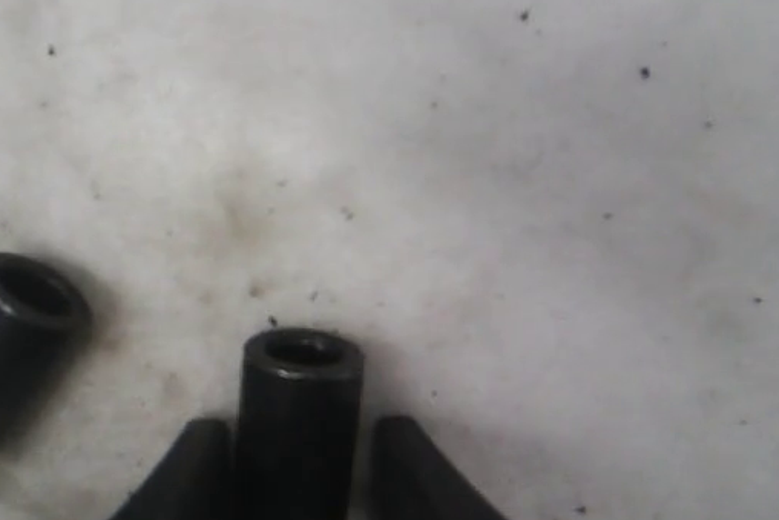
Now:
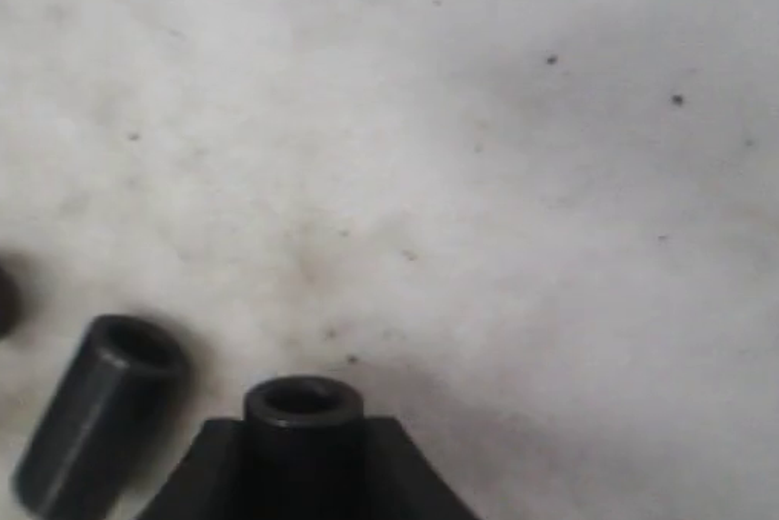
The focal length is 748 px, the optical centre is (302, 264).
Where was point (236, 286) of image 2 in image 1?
[154, 232]
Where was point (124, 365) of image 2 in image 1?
[13, 312]
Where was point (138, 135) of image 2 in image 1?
[58, 50]
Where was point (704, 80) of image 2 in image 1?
[668, 57]
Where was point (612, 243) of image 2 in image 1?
[560, 220]
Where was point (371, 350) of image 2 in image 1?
[298, 315]
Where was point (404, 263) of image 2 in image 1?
[342, 222]
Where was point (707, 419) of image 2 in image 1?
[635, 411]
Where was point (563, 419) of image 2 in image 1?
[492, 403]
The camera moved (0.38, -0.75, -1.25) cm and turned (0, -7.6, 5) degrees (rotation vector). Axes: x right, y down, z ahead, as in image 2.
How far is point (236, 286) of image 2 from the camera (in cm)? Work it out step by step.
In image 1: (154, 232)
Lens distortion: small
Corrected for the turn = (154, 232) rotated by (0, 7.6, -5) degrees = (253, 241)
Disparity in y = 241 - 286 = -45 px
Pixels from centre = 241 - 264 = -23 px
Depth = (focal length × move down - pixels from centre × move ahead) / disparity = (748 × (-0.75) - (-23) × (-1.25)) / (-45) = (-561 - 28.75) / (-45) = -589.75 / (-45) = 13.1 cm
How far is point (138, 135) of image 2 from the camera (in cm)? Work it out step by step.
In image 1: (58, 50)
Lens distortion: small
Corrected for the turn = (58, 50) rotated by (0, 7.6, -5) degrees = (147, 75)
Disparity in y = 75 - 135 = -60 px
Pixels from centre = 75 - 264 = -189 px
Depth = (focal length × move down - pixels from centre × move ahead) / disparity = (748 × (-0.75) - (-189) × (-1.25)) / (-60) = (-561 - 236.25) / (-60) = -797.25 / (-60) = 13.3 cm
